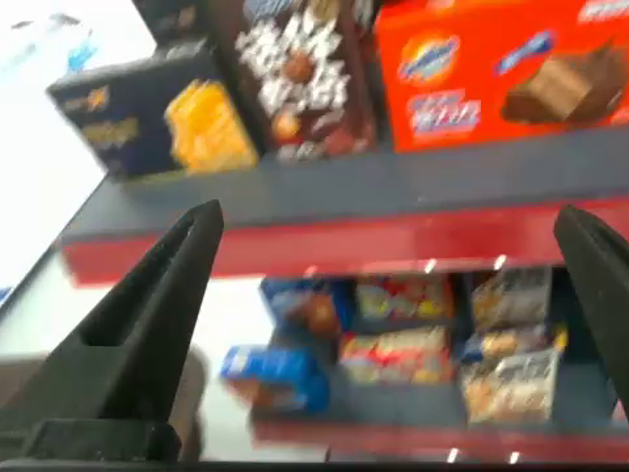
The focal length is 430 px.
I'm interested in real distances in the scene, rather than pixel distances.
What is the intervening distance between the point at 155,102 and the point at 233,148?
7.1 cm

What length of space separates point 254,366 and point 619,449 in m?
0.49

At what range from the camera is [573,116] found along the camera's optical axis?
29.8cm

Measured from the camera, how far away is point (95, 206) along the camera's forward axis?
1.378ft

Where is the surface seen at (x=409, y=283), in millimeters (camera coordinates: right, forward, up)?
(140, 625, -70)

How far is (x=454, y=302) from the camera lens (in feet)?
2.11

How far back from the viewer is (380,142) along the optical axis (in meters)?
0.36

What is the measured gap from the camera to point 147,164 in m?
0.42

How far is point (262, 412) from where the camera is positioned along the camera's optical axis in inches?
26.82

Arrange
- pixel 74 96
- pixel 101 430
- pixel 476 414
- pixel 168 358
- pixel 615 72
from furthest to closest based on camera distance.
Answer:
pixel 476 414, pixel 74 96, pixel 615 72, pixel 168 358, pixel 101 430

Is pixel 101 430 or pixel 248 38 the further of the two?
pixel 248 38

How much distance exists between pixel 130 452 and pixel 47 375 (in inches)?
0.81

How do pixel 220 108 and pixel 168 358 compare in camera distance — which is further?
pixel 220 108

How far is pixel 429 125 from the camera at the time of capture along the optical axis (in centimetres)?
32.2

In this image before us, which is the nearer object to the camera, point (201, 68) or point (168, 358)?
point (168, 358)

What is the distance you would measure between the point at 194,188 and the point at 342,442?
0.44 m

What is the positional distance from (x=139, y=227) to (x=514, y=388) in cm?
44.3

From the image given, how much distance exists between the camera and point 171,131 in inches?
15.23

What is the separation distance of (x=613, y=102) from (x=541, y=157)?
0.202 ft

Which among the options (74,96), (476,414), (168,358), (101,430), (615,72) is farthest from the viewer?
(476,414)

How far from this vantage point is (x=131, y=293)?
0.09 meters

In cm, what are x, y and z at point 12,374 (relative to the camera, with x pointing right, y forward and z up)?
(-23.6, 36.0, -10.9)

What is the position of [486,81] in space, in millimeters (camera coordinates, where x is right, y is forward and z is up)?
(119, 292, 107)
